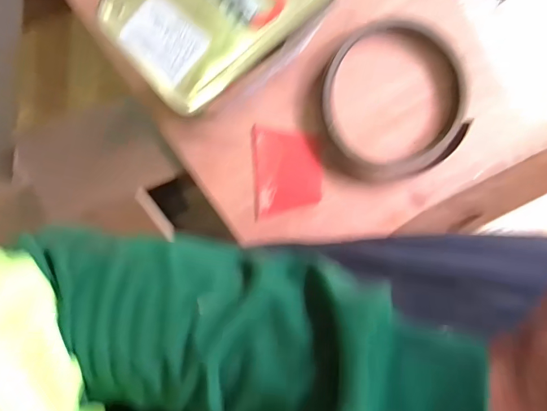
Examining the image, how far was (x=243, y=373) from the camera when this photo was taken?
0.600 feet

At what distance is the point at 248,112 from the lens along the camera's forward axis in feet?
1.57

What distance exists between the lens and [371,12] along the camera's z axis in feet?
1.52

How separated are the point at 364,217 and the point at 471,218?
18.1 cm

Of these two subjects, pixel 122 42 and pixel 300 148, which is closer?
pixel 122 42

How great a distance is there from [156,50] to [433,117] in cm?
36.6

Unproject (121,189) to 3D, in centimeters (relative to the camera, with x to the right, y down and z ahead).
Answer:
(-18.9, -2.1, 49.2)

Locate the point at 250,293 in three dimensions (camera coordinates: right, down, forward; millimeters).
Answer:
(-11, 43, 196)

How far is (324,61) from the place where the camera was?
0.47 meters

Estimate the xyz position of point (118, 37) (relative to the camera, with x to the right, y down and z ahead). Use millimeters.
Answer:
(-94, -103, 235)

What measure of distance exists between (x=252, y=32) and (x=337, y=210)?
0.32 m

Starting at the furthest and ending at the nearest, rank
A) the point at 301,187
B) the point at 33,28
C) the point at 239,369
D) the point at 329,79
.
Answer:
1. the point at 33,28
2. the point at 301,187
3. the point at 329,79
4. the point at 239,369

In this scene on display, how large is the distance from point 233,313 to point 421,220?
53.4cm

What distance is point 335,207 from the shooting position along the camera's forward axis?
1.704ft

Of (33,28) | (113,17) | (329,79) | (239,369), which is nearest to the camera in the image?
(239,369)

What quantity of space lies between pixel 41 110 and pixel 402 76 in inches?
21.27

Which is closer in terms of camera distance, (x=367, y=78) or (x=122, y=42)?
(x=122, y=42)

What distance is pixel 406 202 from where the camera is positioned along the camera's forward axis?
52.0 centimetres

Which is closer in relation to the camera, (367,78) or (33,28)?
(367,78)

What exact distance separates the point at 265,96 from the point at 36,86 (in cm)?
37.9

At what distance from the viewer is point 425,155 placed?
0.50 m

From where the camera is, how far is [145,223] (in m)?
0.50

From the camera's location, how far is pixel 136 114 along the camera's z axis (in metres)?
0.46
